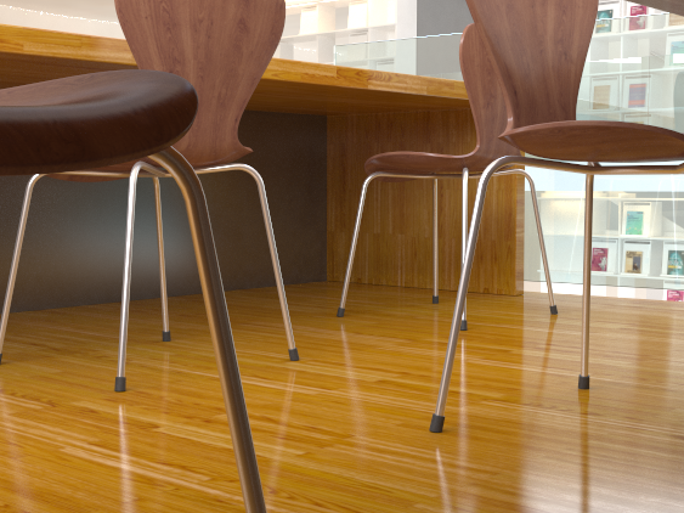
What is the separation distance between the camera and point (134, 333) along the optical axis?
2346mm

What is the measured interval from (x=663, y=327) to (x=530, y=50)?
1.17 metres

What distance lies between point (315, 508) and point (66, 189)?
1906 mm

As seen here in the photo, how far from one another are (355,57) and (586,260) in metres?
2.06

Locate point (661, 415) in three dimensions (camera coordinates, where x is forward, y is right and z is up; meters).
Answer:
(1.56, 0.45, -0.22)

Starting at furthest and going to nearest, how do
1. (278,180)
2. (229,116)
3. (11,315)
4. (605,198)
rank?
1. (278,180)
2. (605,198)
3. (11,315)
4. (229,116)

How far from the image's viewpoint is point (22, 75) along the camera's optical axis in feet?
7.36

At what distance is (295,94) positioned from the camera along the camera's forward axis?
2.74 m

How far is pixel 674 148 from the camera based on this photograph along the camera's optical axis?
1300 mm

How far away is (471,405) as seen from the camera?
162 centimetres

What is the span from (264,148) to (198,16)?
5.26ft

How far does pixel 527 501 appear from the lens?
3.72 ft

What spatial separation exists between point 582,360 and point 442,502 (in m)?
0.68

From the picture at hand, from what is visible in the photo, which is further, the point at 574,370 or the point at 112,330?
the point at 112,330

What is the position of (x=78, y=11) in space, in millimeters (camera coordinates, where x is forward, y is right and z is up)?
(12338, -3071, 2853)

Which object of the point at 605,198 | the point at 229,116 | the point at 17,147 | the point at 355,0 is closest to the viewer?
the point at 17,147

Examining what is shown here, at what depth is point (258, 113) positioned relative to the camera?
336 cm

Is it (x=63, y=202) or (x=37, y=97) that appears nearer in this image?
(x=37, y=97)

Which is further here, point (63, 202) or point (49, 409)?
point (63, 202)

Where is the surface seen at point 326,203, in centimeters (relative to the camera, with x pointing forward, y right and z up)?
(363, -5, 18)

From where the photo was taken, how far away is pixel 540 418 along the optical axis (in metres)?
1.53

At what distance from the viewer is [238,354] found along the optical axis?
6.80 feet

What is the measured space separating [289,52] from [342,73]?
32.0 feet
